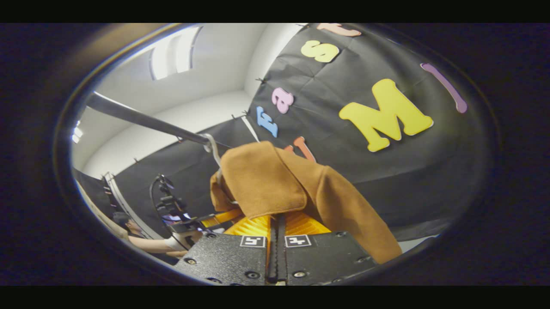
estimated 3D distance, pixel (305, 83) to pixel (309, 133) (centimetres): 33.4
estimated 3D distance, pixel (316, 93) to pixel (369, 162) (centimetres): 48.2
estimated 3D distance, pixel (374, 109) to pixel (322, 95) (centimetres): 27.0
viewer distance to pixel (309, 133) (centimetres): 71.8
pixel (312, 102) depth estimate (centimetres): 59.1
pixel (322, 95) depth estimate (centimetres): 50.0
